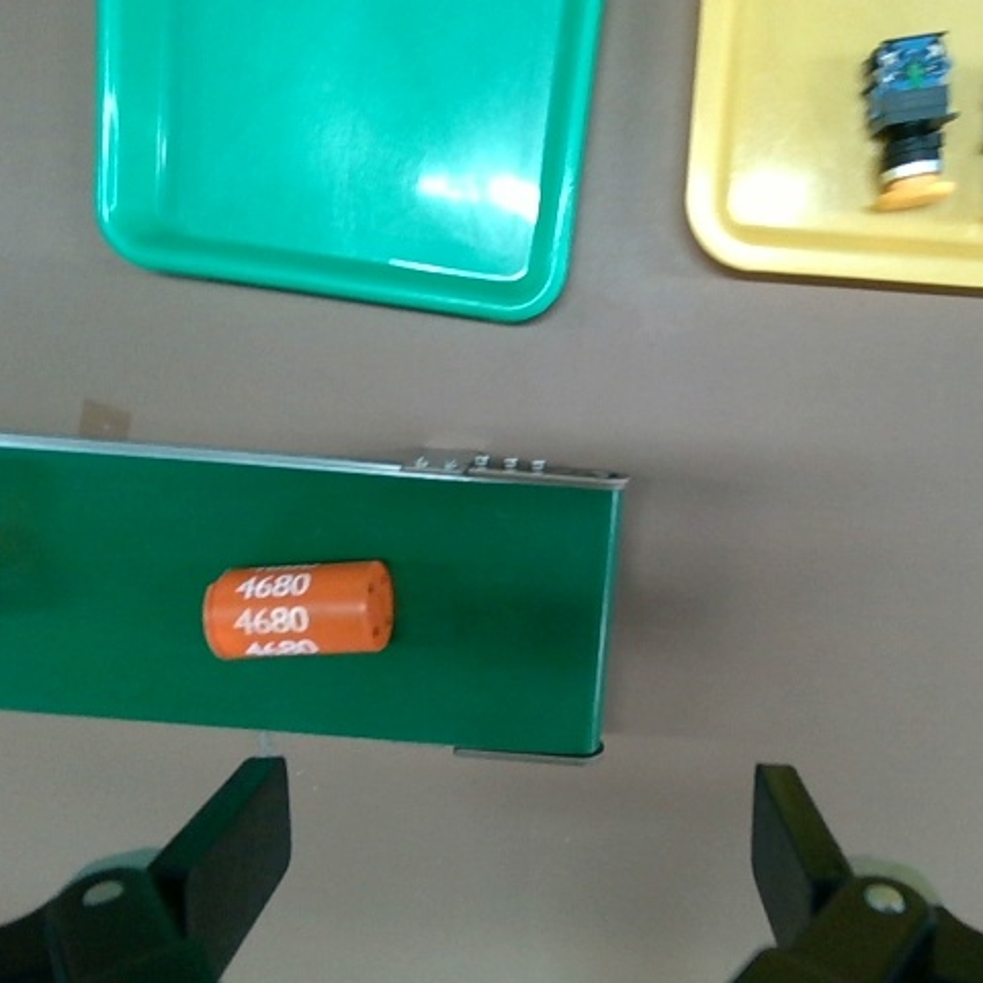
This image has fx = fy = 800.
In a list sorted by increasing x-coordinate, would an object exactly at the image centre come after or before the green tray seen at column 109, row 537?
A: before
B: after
B
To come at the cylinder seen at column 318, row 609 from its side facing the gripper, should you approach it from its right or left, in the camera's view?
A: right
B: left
A
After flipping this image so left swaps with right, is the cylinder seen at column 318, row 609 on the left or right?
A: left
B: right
B
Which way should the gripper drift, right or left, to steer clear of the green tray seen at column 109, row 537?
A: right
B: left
A
